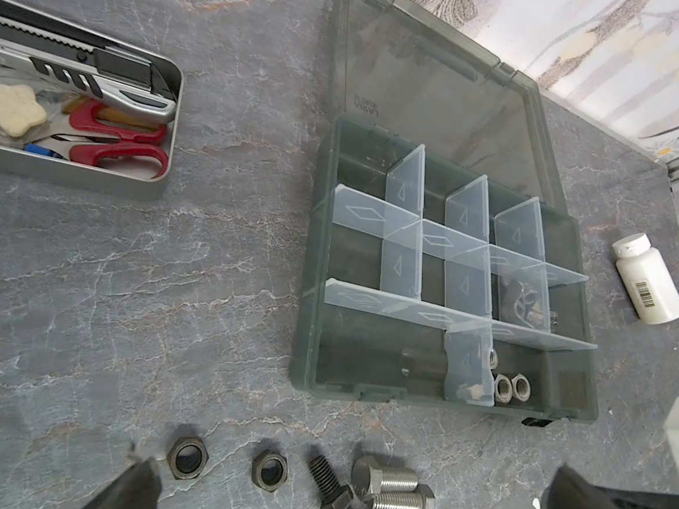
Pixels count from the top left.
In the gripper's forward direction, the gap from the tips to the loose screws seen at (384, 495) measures 11.7 cm.
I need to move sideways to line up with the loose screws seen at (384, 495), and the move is 2.6 cm to the right.
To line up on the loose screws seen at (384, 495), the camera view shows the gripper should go down.
